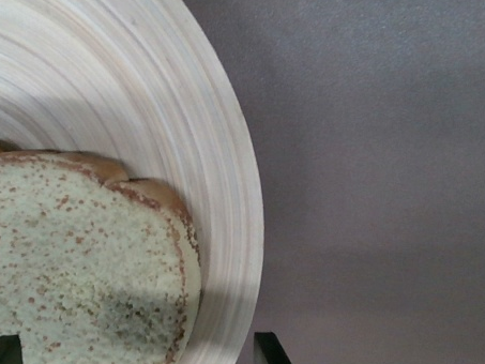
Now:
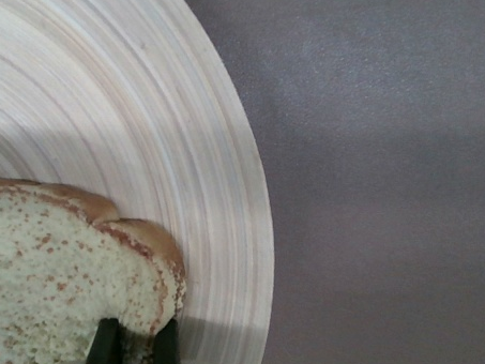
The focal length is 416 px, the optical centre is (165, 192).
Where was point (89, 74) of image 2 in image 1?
[91, 53]
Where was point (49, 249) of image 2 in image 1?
[68, 209]
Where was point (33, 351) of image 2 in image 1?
[60, 297]
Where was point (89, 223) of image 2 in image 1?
[101, 183]
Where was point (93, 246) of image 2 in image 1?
[106, 204]
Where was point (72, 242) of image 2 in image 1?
[87, 201]
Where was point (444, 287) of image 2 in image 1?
[447, 232]
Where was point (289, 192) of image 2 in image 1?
[289, 148]
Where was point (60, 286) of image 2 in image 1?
[78, 240]
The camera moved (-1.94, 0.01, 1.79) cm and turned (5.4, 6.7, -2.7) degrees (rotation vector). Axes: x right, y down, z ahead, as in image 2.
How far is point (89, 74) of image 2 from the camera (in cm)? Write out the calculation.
Same point in image 1: (91, 53)
Lens distortion: small
With the camera's turn undone = (91, 53) rotated by (-5.4, -6.7, 2.7) degrees = (48, 88)
Disparity in x = 48 - 89 = -41 px
Pixels from centre = 48 - 165 = -117 px
Depth = (focal length × move right - pixels from centre × move ahead) / disparity = (416 × (-1.94) - (-117) × 1.79) / (-41) = (-807.04 - (-209.43)) / (-41) = -597.61 / (-41) = 14.6 cm
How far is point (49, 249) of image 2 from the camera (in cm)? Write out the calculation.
Same point in image 1: (68, 209)
Lens distortion: small
With the camera's turn undone = (68, 209) rotated by (-5.4, -6.7, 2.7) degrees = (12, 244)
Disparity in x = 12 - 49 = -37 px
Pixels from centre = 12 - 165 = -153 px
Depth = (focal length × move right - pixels from centre × move ahead) / disparity = (416 × (-1.94) - (-153) × 1.79) / (-37) = (-807.04 - (-273.87)) / (-37) = -533.17 / (-37) = 14.4 cm
